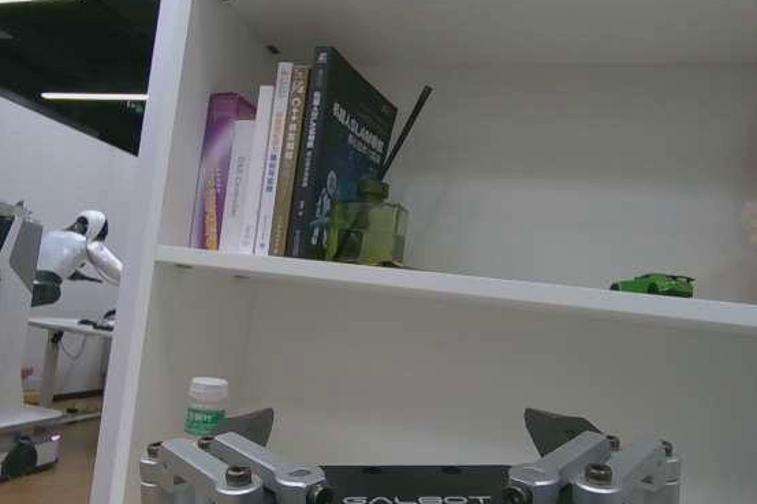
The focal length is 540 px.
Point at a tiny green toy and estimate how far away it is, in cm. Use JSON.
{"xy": [653, 282], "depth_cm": 49.9}
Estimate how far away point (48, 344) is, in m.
3.48
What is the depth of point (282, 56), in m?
0.82
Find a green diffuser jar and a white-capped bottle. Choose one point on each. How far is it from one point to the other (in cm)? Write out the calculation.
Green diffuser jar: at (368, 227), depth ≈ 66.4 cm
White-capped bottle: at (208, 391), depth ≈ 57.5 cm
Difference in the image plane ≈ 25.3 cm
Depth difference = 66.4 - 57.5 = 8.9 cm
Distance = √(difference in the image plane² + depth difference²) = √(25.3² + 8.9²) = 26.8 cm
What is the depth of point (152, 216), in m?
0.62
